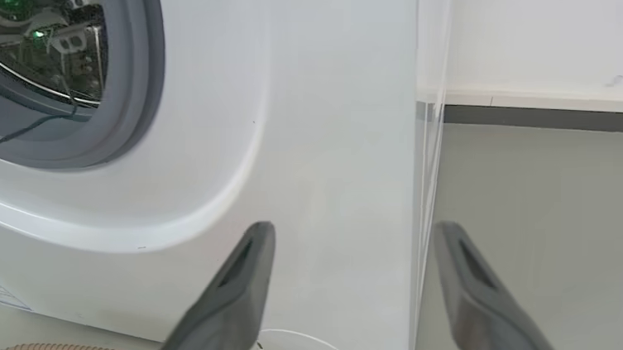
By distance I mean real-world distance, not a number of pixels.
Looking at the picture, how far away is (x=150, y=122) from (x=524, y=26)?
676 millimetres

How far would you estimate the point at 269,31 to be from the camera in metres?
0.190

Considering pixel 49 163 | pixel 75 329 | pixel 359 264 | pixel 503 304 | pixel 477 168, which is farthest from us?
pixel 477 168

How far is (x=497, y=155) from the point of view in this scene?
0.751 metres

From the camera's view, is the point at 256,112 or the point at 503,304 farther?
the point at 256,112

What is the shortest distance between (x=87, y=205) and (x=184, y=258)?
0.106 m

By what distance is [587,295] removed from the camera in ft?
1.652

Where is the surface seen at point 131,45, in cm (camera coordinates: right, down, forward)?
(-9.9, -7.1, 23.9)

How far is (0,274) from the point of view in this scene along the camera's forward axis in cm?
51.7

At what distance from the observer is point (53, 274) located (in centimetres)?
46.2

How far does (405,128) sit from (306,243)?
0.400 feet

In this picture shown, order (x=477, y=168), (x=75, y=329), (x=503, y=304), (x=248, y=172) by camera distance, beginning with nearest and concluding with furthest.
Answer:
(x=503, y=304), (x=248, y=172), (x=75, y=329), (x=477, y=168)

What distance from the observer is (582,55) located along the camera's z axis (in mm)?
690

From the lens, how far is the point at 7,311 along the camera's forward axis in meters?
0.646

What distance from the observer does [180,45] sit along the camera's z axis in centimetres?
23.3

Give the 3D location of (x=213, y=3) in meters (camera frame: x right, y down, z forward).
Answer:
(-0.047, -0.083, 0.208)

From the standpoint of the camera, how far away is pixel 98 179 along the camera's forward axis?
345mm

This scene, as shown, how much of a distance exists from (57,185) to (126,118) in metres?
0.143

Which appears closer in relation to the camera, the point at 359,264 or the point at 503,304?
the point at 503,304

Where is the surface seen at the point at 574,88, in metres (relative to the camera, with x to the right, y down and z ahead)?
(0.491, -0.163, 0.728)

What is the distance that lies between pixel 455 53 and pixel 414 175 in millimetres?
639

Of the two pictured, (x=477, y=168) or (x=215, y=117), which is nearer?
(x=215, y=117)

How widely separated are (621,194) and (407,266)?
1.880 feet
